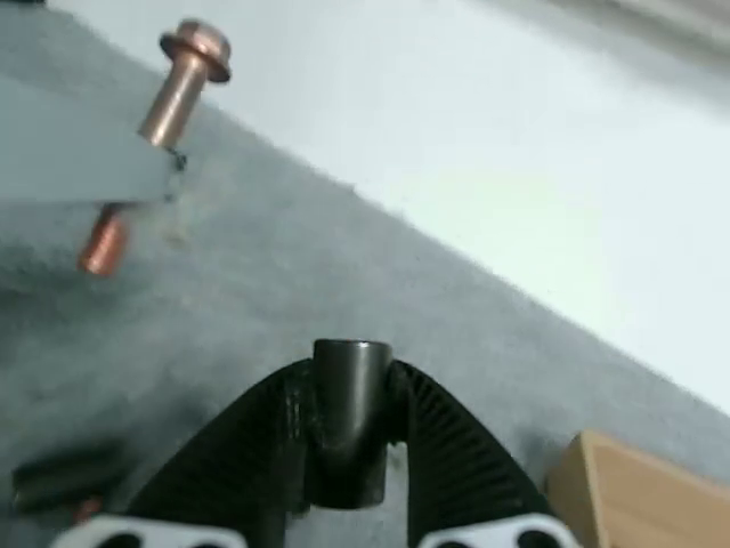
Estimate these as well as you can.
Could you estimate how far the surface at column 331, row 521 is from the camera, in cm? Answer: 22.3 cm.
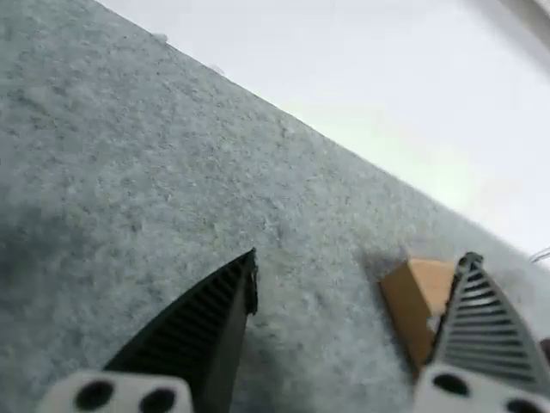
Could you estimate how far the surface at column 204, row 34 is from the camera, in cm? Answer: 40.2 cm.
